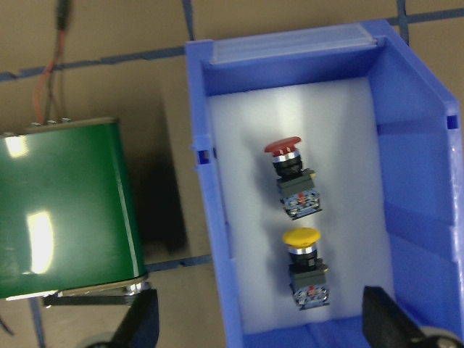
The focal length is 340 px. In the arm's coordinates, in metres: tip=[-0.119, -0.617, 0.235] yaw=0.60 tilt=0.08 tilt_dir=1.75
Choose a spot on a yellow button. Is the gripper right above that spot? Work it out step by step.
Yellow button: at (301, 237)
Spot straight below the gripper: (239, 225)
Gap right in the image ≈ 0.061 m
Gap up in the image ≈ -0.009 m
Image right, in the arm's axes = (cos(yaw), sin(yaw)) = (cos(0.60), sin(0.60)) = (0.825, 0.565)
Image up, in the arm's axes = (-sin(yaw), cos(yaw)) = (-0.565, 0.825)
Move = gap right * image right + gap up * image up = 0.061 * (0.825, 0.565) + (-0.009) * (-0.565, 0.825) = (0.055, 0.027) m
Goal = tip + move = (-0.119, -0.617) + (0.055, 0.027) = (-0.064, -0.590) m
Length of the move = sqrt(0.055^2 + 0.027^2) = 0.061 m
Lined up (within 0.02 m)? 0.061 >= 0.02, so no
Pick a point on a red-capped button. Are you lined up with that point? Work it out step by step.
Red-capped button: at (283, 146)
Spot straight below the gripper: (239, 225)
Gap right in the image ≈ 0.041 m
Gap up in the image ≈ 0.082 m
Image right, in the arm's axes = (cos(yaw), sin(yaw)) = (cos(0.60), sin(0.60)) = (0.825, 0.565)
Image up, in the arm's axes = (-sin(yaw), cos(yaw)) = (-0.565, 0.825)
Move = gap right * image right + gap up * image up = 0.041 * (0.825, 0.565) + 0.082 * (-0.565, 0.825) = (-0.013, 0.091) m
Goal = tip + move = (-0.119, -0.617) + (-0.013, 0.091) = (-0.132, -0.526) m
Length of the move = sqrt((-0.013)^2 + 0.091^2) = 0.092 m
Lined up (within 0.02 m)? 0.092 >= 0.02, so no
